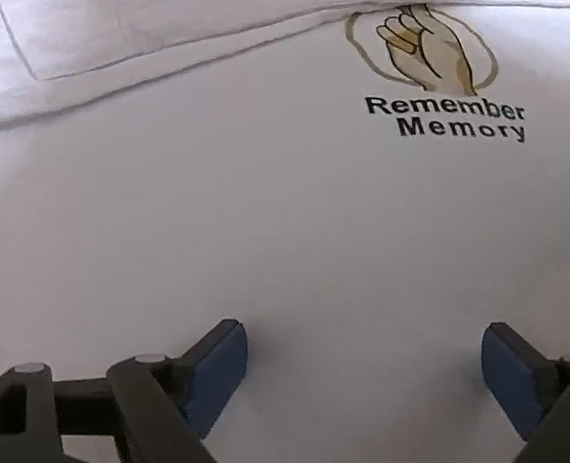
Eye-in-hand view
Question: Checking: how far is pixel 55,338 from my camera right now?
Answer: Approximately 15.3cm.

Question: Checking: how far is pixel 355,243 from my camera right now?
Answer: Approximately 18.8cm.

Question: Checking: how far is pixel 407,314 from my camera right now?
Answer: Approximately 17.3cm.

